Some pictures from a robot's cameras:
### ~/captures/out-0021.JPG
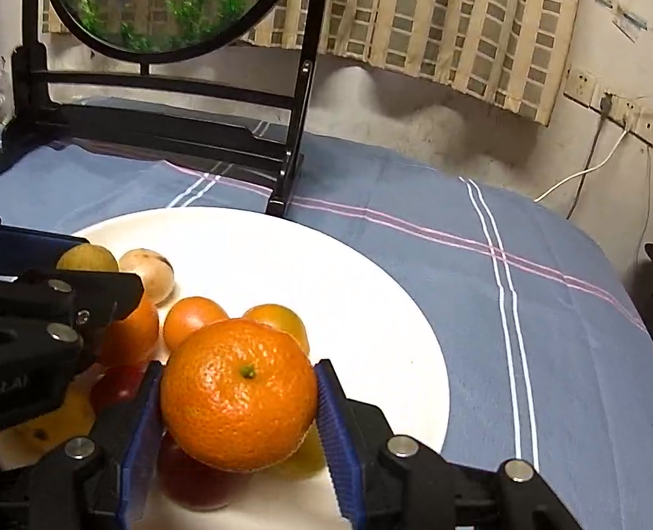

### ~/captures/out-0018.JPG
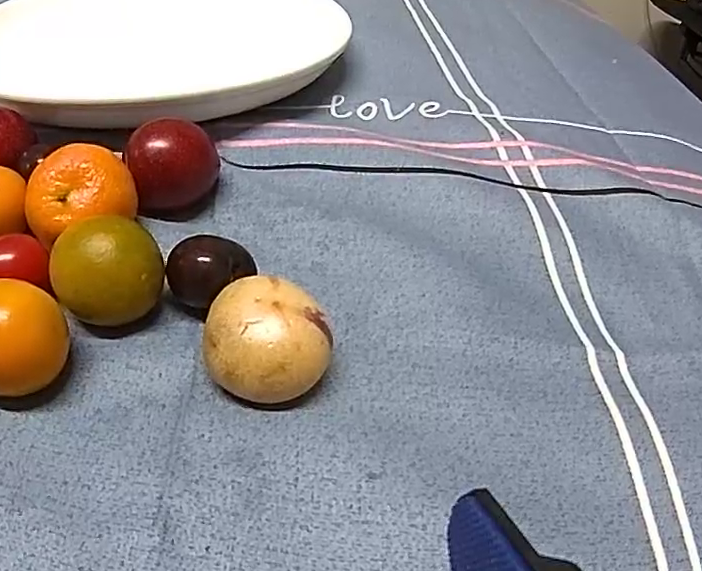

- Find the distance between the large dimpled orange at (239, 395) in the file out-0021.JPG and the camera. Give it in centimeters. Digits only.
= 9.1
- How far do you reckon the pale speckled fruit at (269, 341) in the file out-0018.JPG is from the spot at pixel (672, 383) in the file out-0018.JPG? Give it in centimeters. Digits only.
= 15.4
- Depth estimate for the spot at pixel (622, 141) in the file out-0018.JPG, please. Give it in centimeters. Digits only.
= 33.6
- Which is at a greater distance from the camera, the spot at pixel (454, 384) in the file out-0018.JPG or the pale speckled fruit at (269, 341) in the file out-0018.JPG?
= spot at pixel (454, 384) in the file out-0018.JPG
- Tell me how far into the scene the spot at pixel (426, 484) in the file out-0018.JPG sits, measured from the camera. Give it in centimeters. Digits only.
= 16.8
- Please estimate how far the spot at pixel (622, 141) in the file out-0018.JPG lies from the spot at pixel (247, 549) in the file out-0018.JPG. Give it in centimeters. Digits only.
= 30.9
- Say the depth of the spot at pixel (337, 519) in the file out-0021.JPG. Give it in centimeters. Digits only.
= 14.9
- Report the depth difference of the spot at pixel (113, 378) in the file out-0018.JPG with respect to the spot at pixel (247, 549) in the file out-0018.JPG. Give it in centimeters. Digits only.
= 3.5
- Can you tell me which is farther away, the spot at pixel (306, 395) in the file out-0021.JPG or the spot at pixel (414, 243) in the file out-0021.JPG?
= spot at pixel (414, 243) in the file out-0021.JPG
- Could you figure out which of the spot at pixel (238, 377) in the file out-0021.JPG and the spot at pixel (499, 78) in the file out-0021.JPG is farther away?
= spot at pixel (499, 78) in the file out-0021.JPG
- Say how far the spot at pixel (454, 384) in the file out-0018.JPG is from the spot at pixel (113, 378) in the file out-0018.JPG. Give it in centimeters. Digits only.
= 11.1
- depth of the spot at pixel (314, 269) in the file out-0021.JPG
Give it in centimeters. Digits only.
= 28.6
